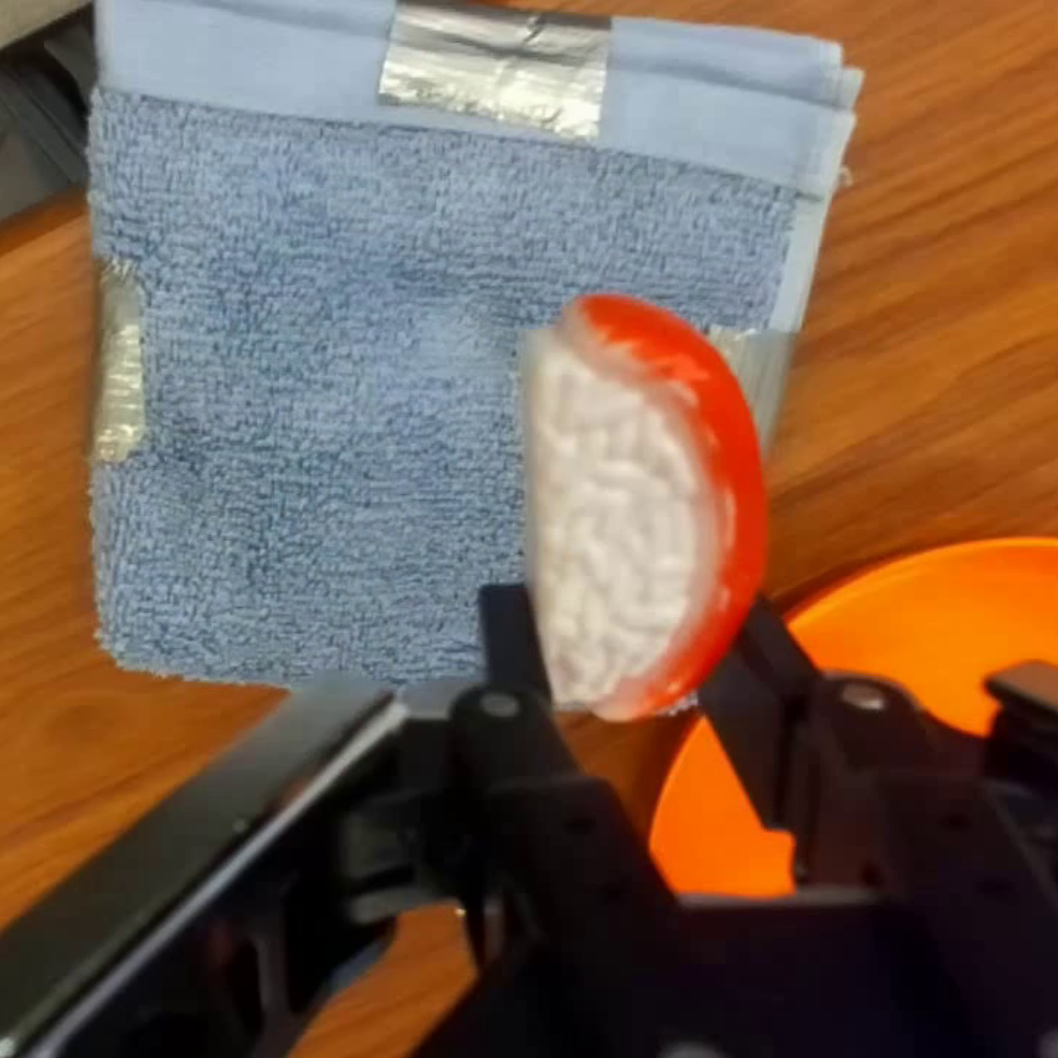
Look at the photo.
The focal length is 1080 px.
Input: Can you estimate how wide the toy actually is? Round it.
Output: roughly 3 centimetres
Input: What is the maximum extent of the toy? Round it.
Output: roughly 6 centimetres
